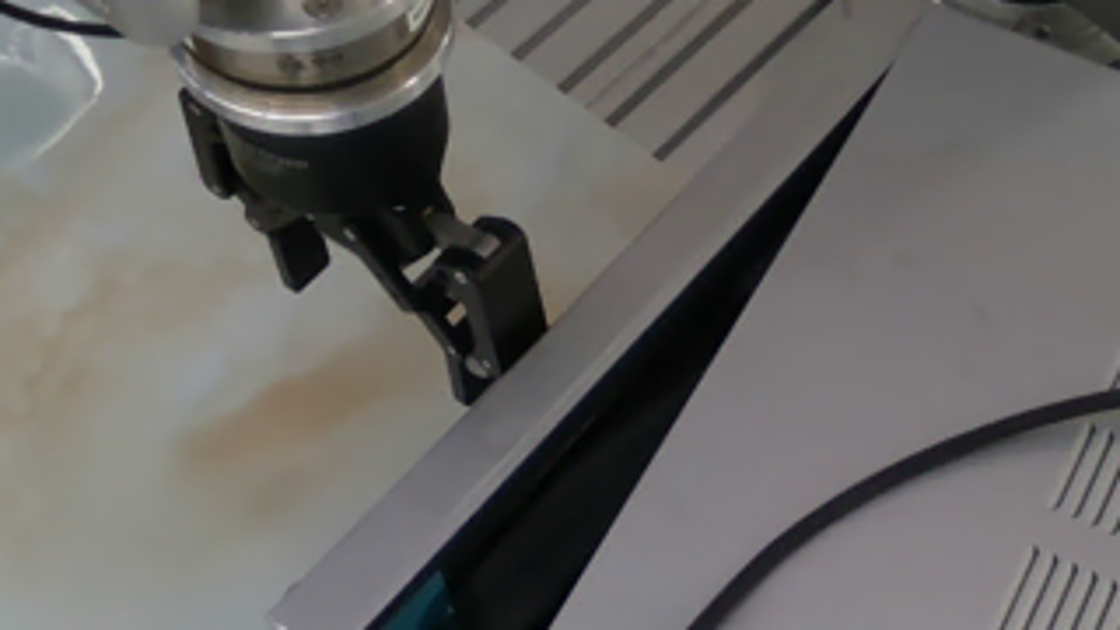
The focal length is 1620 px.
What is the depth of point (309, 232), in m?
0.645
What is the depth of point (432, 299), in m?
0.579
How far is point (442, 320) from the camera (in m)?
0.582
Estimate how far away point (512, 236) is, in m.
0.548
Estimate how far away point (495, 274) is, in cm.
55.0
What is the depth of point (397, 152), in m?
0.521
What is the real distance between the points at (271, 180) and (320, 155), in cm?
2.5
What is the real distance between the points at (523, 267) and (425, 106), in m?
0.067
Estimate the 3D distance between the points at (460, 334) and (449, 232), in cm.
5.0
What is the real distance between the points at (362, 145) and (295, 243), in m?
0.143
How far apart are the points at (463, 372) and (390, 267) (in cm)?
5.9
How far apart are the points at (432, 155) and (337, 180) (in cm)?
3.6
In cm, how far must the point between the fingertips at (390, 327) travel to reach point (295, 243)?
4.9
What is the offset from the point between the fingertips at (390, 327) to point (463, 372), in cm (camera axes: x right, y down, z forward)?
3.5, 2.1, -3.8
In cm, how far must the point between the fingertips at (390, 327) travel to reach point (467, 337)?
7.3
